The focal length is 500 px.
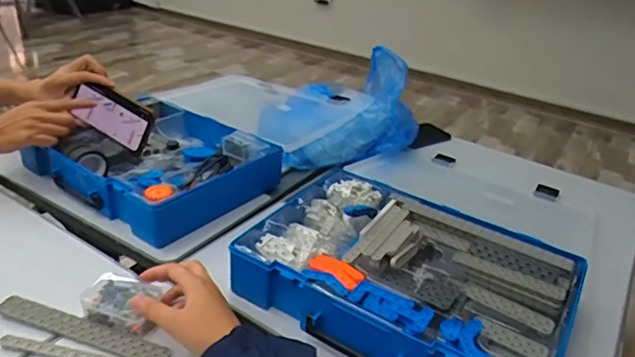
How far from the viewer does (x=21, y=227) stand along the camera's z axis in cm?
68.8

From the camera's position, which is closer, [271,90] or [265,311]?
[265,311]

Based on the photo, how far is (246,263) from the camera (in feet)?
1.886

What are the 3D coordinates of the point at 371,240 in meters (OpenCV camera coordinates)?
(0.066, 0.076, 0.615)

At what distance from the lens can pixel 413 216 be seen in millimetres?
685

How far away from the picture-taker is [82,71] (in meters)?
0.808

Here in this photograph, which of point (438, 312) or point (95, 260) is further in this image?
point (95, 260)

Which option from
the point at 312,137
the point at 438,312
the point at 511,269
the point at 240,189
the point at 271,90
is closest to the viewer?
the point at 438,312

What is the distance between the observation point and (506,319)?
0.536 metres

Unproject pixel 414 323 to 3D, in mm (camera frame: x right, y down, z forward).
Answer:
(97, 145, 504)

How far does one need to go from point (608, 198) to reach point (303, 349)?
26.53 inches

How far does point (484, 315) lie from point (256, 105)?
745 mm

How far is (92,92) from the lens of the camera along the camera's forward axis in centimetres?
81.8

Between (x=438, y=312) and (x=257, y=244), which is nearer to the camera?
(x=438, y=312)

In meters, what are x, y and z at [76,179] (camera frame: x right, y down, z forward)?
(-0.349, 0.001, 0.728)

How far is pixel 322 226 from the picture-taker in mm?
682

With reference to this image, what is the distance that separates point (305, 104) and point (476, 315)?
614 millimetres

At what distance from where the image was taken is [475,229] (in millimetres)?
656

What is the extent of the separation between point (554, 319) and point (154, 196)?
19.64 inches

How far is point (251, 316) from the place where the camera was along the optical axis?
22.49 inches

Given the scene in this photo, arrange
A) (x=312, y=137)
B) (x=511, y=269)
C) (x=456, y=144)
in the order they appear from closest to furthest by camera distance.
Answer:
(x=511, y=269) → (x=312, y=137) → (x=456, y=144)

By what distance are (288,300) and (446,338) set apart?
0.178 meters

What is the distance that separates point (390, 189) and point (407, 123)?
0.287 metres
